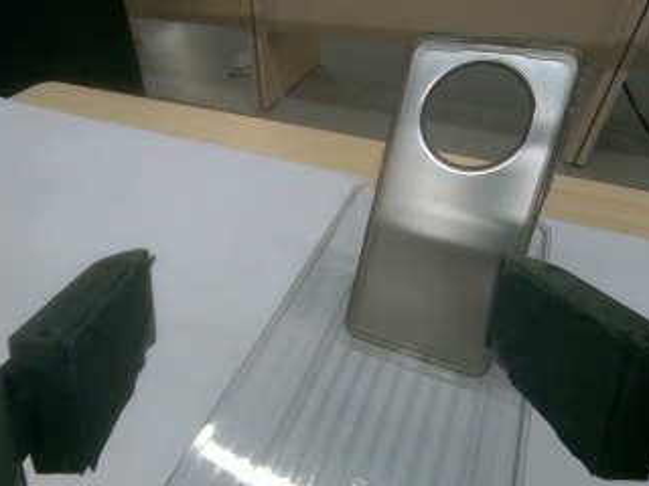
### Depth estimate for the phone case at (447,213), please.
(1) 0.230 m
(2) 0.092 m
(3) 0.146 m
1

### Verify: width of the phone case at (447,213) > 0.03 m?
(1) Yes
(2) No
1

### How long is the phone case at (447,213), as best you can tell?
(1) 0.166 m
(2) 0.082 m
1

